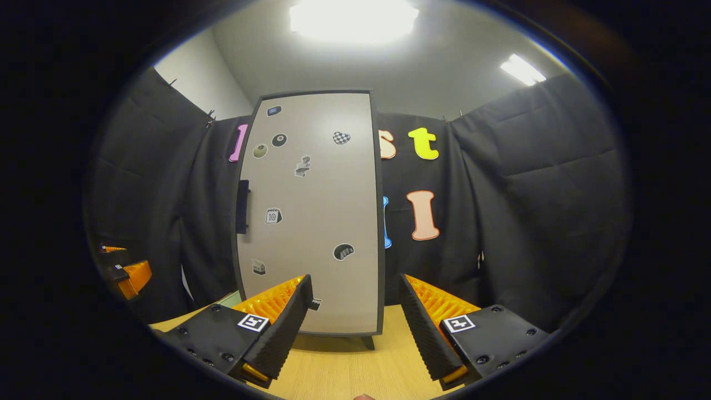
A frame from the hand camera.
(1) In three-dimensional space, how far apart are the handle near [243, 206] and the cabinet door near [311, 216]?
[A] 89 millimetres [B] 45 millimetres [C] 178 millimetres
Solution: C
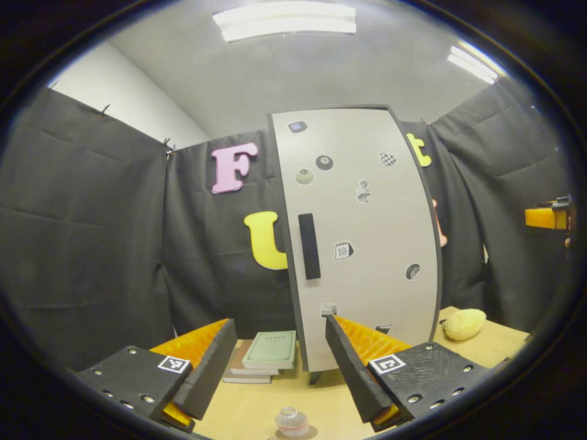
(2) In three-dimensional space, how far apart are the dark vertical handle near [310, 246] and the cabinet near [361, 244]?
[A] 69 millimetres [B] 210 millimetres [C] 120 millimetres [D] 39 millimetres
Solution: C
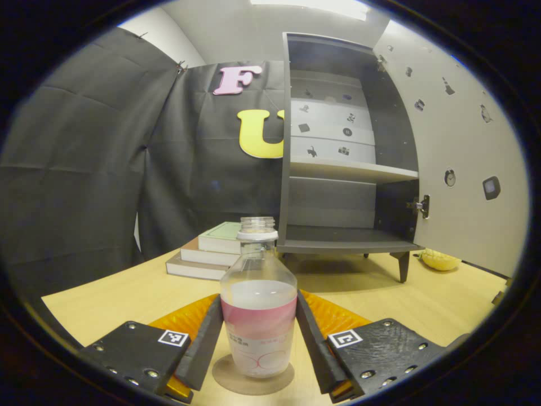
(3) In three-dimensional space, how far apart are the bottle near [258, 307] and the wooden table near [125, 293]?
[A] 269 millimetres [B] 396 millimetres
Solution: B
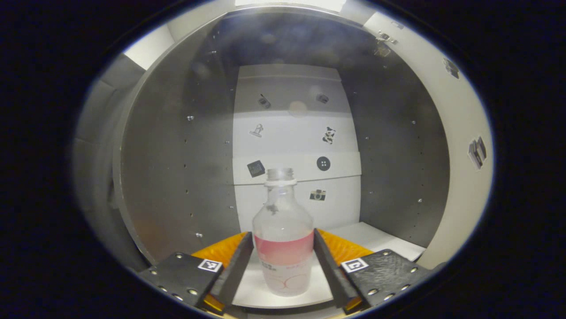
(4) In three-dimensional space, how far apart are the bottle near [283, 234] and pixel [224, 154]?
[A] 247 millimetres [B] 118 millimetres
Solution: A
